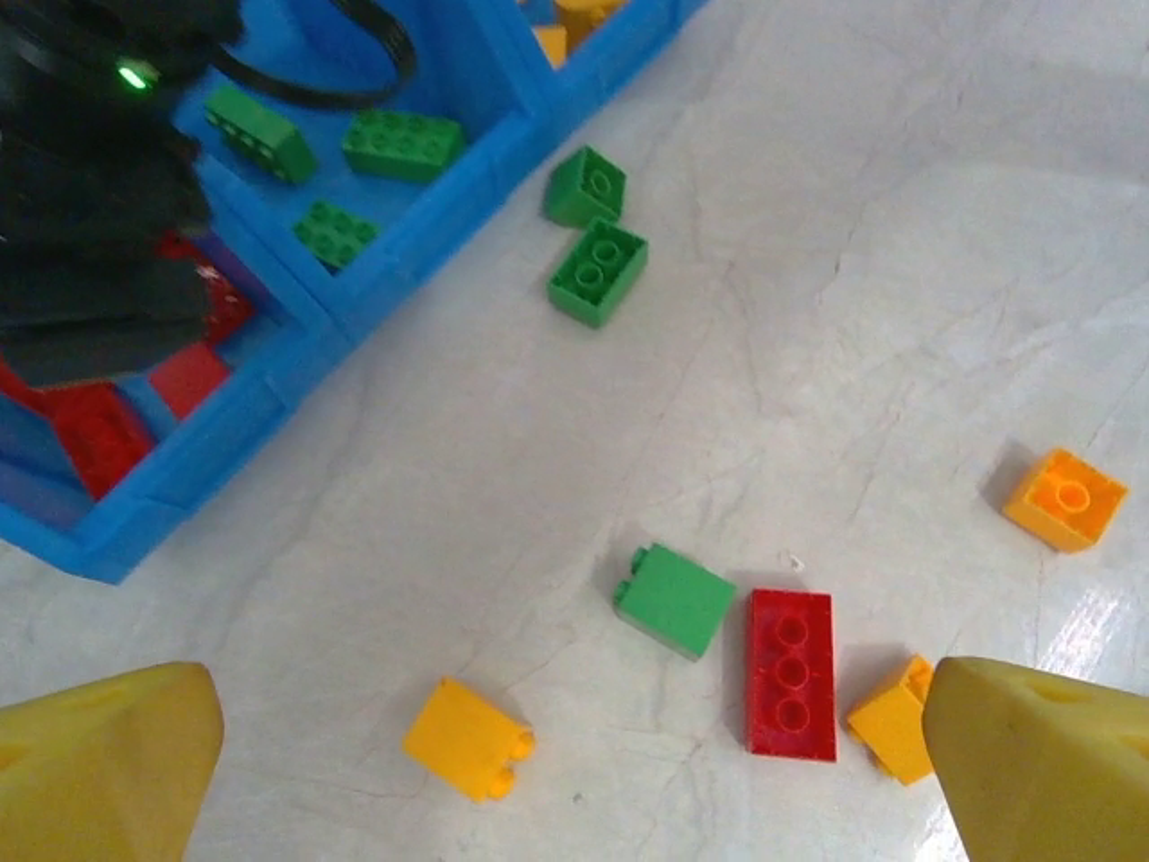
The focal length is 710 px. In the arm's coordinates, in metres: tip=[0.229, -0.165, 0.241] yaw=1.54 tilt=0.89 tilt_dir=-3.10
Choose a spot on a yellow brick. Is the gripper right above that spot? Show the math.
Yellow brick: pixel (467, 737)
Where the gripper would land: (616, 736)
Error right in the picture ≈ -0.056 m
Error up in the picture ≈ -0.001 m
Picture right, in the arm's axes = (cos(yaw), sin(yaw)) = (cos(1.54), sin(1.54)) = (0.031, 1.000)
Picture up, in the arm's axes = (-sin(yaw), cos(yaw)) = (-1.000, 0.031)
Move = error right × picture right + error up × picture up = -0.056 × (0.031, 1.000) + (-0.001) × (-1.000, 0.031) = (-0.001, -0.056) m
Target = tip + move = (0.229, -0.165) + (-0.001, -0.056) = (0.228, -0.221) m
Length of the move = √((-0.001)² + (-0.056)²) = 0.056 m
Lined up (within 0.02 m)? 0.056 ≥ 0.02, so no
